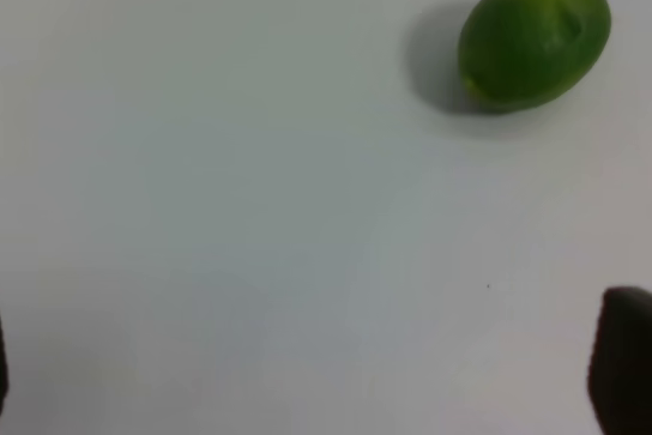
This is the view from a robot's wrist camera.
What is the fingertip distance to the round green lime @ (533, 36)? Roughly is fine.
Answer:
0.28 meters from the fingertips.
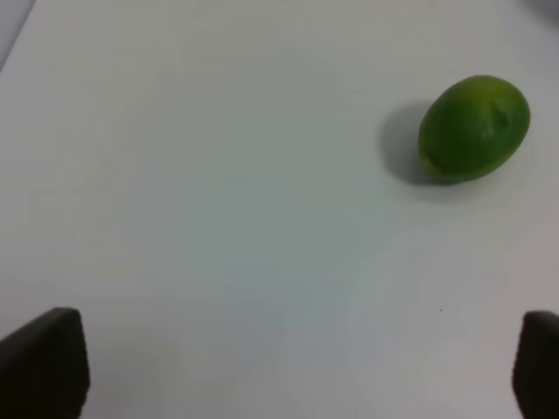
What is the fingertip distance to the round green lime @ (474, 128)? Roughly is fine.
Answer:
0.28 meters from the fingertips.
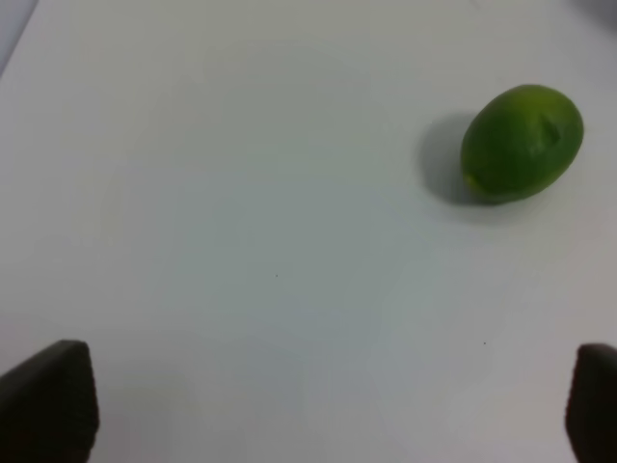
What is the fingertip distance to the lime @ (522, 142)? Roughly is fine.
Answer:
0.28 meters from the fingertips.
